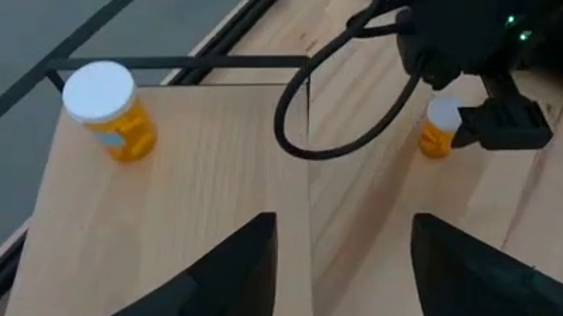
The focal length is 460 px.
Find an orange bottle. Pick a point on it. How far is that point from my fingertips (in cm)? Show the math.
Where the fingertips would meet: at (351, 239), depth: about 11.0 cm
Orange bottle: at (100, 99), depth: about 28.6 cm
Ahead = object depth - fingertip depth = 28.6 - 11.0 = 17.6 cm
Right of the fingertips: about -14.1 cm
Down from the fingertips: about -5.7 cm
Distance = sqrt(ahead^2 + right^2 + down^2) = sqrt(17.6^2 + (-14.1)^2 + (-5.7)^2) = 23.3 cm
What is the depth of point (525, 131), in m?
0.341
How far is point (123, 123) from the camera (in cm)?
30.0
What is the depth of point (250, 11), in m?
0.595
